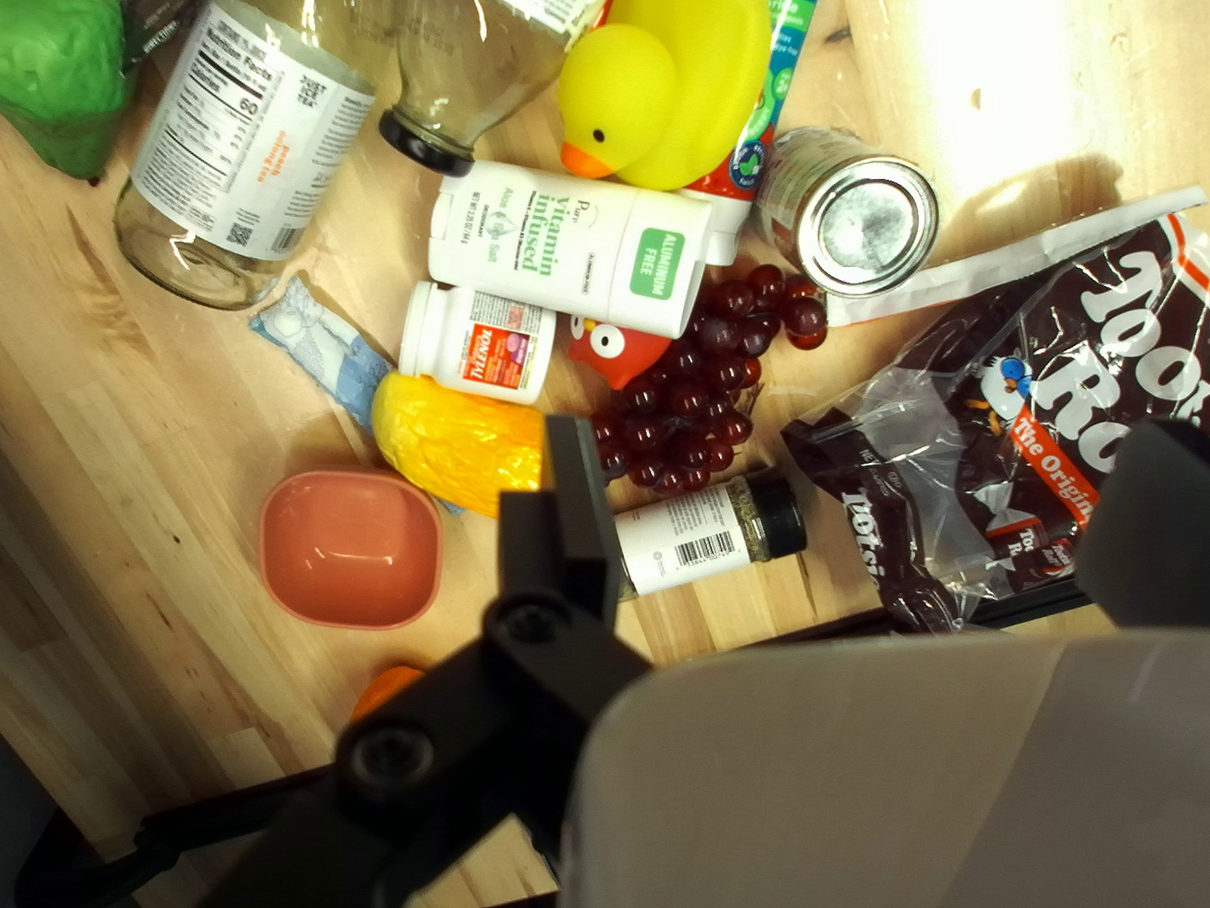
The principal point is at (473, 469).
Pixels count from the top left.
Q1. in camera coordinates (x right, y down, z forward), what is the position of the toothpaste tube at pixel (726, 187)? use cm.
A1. (10.5, -11.2, 37.7)

